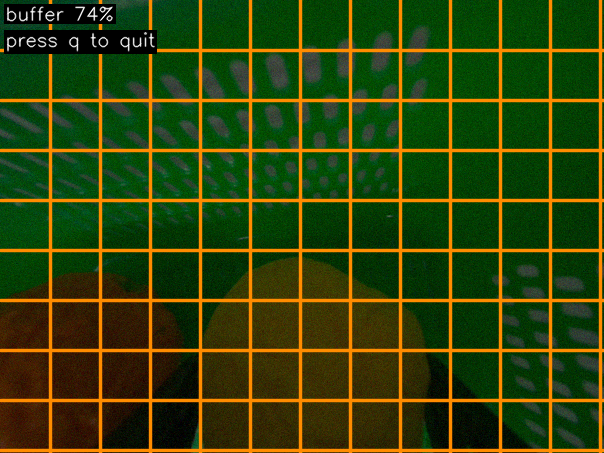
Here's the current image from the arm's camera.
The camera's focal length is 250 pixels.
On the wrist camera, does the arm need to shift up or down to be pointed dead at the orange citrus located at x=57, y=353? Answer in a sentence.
Move the hand up.

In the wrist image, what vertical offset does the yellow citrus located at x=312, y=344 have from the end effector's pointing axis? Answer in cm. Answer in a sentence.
That's 3.1 centimeters up, gripper frame.

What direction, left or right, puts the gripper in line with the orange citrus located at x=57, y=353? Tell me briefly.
Looks like left.

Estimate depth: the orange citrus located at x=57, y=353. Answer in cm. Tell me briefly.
Roughly 7.1 centimeters from the viewpoint.

